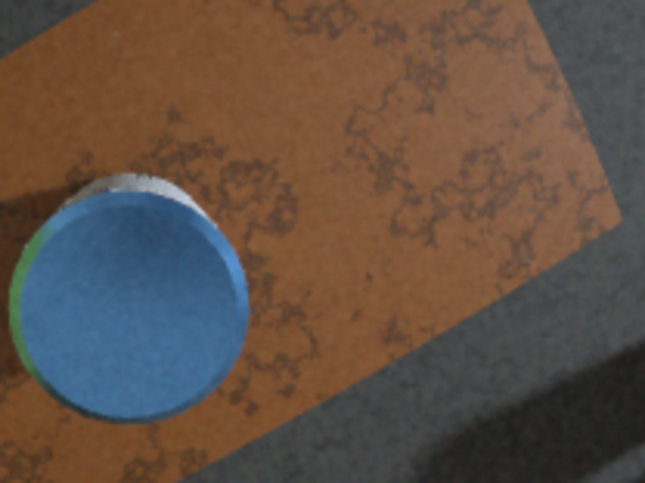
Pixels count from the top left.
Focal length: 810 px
<question>Does the camera see point (265, 35) at a greater distance than the can at (128, 301)? Write 1 for yes and 0 for no.</question>
<answer>1</answer>
<question>Estimate the distance that separates point (69, 218) and point (175, 394). Use cm.</question>
<answer>approximately 6.3 cm</answer>
<question>From the camera, how far is point (513, 100) in cm?</question>
<answer>approximately 37.1 cm</answer>
